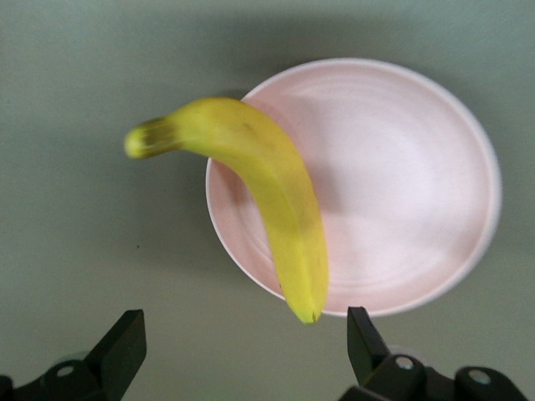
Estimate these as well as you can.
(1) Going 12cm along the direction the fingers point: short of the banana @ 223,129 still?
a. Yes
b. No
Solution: b.
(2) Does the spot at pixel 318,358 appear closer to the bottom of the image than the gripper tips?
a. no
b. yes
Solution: b.
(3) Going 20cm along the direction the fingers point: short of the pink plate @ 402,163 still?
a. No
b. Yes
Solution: a.
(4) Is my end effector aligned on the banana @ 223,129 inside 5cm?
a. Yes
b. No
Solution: b.
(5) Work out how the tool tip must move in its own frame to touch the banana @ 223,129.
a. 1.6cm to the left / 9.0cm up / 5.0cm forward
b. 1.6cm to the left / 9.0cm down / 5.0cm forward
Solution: a.
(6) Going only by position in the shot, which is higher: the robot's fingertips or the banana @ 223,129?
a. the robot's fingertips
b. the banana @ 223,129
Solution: b.
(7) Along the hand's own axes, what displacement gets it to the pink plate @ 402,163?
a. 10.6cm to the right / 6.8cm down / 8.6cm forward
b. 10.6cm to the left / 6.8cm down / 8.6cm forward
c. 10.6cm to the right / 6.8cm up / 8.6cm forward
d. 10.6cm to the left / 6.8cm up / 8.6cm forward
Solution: c.
